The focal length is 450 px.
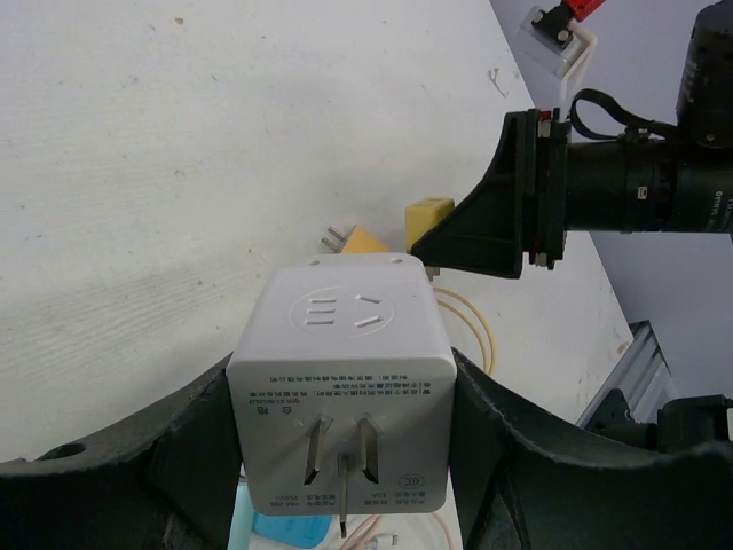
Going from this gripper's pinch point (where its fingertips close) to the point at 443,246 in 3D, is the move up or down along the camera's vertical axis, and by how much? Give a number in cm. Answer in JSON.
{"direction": "up", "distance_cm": 4.6}

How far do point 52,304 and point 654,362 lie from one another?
78.5 cm

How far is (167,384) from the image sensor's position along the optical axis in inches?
10.26

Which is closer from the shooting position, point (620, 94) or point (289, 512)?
point (289, 512)

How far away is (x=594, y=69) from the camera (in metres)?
0.673

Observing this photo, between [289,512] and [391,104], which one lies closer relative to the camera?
[289,512]

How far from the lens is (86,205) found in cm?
25.8

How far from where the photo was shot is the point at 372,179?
41.6 cm

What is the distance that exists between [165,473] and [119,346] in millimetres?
199

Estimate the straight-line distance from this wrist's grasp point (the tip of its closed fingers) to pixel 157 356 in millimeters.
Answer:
165

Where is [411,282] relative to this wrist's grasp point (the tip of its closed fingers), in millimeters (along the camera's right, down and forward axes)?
(21, -23, 1)

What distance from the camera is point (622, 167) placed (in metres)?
0.254

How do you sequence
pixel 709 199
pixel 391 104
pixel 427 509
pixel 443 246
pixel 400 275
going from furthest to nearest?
pixel 391 104 → pixel 443 246 → pixel 709 199 → pixel 400 275 → pixel 427 509

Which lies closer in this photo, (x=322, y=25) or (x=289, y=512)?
(x=289, y=512)

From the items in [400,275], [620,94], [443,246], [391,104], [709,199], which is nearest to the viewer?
[400,275]

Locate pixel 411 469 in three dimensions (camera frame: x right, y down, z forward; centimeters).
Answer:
(1.1, 5.3, 12.4)

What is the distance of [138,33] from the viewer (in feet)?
1.006

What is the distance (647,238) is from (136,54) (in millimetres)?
716

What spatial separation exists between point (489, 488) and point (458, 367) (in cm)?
3.7

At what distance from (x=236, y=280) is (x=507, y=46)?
1.992 feet

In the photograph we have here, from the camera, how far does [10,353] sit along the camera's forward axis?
0.719 ft

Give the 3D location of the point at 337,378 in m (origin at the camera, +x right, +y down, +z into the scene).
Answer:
(-0.009, 0.025, 0.113)

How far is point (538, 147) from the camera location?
10.22 inches

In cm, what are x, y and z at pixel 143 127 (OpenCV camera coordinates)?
(-15.2, -9.9, 29.1)

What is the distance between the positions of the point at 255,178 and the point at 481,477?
11.50 inches

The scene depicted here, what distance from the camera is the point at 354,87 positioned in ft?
1.425

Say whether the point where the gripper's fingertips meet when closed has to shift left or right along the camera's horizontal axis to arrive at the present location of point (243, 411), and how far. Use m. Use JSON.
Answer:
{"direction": "left", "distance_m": 0.026}
